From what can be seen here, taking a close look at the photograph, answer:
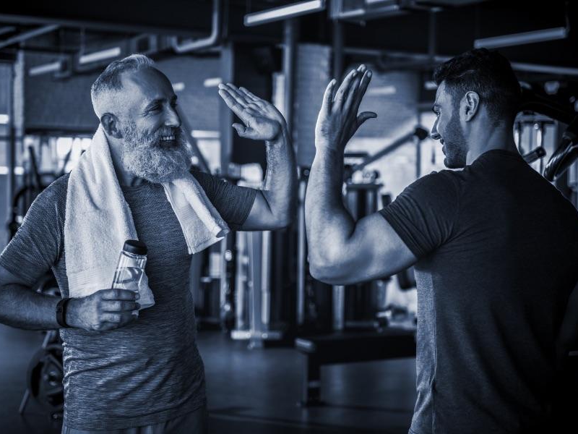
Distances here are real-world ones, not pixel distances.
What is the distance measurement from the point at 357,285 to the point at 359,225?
6.27 meters

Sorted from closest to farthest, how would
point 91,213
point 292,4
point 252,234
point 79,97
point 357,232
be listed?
1. point 357,232
2. point 91,213
3. point 292,4
4. point 252,234
5. point 79,97

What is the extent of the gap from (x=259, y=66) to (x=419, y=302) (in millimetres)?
7874

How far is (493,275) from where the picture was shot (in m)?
1.55

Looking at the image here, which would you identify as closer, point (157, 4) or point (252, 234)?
point (252, 234)

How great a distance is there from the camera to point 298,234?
788cm

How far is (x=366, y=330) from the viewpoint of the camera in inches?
320

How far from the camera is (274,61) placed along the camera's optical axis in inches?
369

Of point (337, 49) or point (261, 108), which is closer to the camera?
point (261, 108)

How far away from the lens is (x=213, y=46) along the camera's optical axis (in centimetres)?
896

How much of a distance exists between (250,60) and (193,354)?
7.57 m

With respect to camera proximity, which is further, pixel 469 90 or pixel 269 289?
pixel 269 289

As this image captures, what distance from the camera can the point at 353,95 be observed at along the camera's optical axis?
1.64 metres

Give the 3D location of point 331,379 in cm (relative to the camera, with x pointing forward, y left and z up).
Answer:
(615, -34, -132)

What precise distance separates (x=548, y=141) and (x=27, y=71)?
1032 centimetres

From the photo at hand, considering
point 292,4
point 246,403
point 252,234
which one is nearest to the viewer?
point 246,403

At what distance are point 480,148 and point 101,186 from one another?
1020mm

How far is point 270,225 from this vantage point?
232cm

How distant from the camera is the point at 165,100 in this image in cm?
218

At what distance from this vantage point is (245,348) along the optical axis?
291 inches

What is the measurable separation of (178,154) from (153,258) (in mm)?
313

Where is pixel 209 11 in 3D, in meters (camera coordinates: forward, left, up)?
(9.15, 0.97, 2.48)

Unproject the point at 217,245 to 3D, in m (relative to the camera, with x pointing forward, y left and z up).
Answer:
(8.45, 0.80, -0.32)
